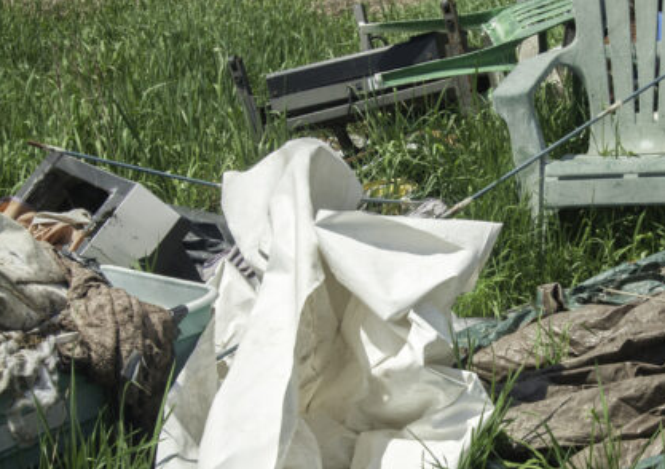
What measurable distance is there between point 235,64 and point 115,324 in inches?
89.5

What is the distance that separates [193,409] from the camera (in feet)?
8.39

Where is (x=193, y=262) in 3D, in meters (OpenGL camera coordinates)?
(-0.50, -0.10, -3.79)

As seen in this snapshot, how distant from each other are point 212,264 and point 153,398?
112cm

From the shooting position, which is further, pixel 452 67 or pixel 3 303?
pixel 452 67

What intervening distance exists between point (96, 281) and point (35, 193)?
117cm

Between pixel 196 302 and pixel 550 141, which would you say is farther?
pixel 550 141

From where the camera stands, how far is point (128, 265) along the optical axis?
3.54 metres

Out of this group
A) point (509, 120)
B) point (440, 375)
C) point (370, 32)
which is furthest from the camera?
point (370, 32)

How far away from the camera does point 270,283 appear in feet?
8.30

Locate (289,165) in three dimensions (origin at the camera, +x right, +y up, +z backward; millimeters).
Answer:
(-109, 178, -2675)

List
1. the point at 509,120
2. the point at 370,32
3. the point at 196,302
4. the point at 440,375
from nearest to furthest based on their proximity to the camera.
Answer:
the point at 440,375, the point at 196,302, the point at 509,120, the point at 370,32

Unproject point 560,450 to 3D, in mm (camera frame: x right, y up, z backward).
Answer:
(529, -502, -2334)

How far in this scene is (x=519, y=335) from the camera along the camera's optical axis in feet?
10.1

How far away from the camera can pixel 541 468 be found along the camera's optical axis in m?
2.38

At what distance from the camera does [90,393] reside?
8.76ft

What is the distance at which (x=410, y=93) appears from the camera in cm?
471

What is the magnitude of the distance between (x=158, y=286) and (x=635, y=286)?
1.57m

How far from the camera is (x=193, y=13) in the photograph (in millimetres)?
7249

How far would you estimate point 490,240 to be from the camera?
256 cm

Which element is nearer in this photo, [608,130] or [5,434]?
[5,434]

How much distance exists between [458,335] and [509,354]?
0.27 meters

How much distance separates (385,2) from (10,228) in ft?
22.9
